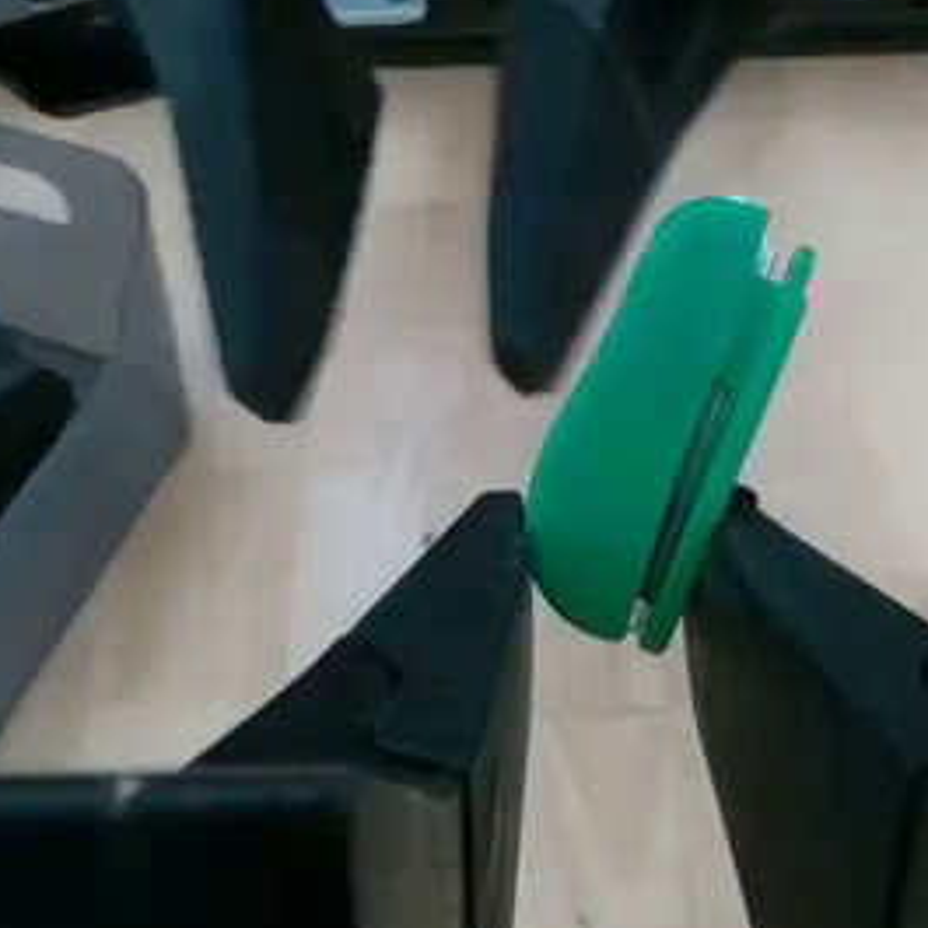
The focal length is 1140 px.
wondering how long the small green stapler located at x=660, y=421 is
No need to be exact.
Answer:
38 millimeters.
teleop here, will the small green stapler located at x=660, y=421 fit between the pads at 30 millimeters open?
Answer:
Yes.
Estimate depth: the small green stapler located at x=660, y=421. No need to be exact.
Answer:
94 millimeters.
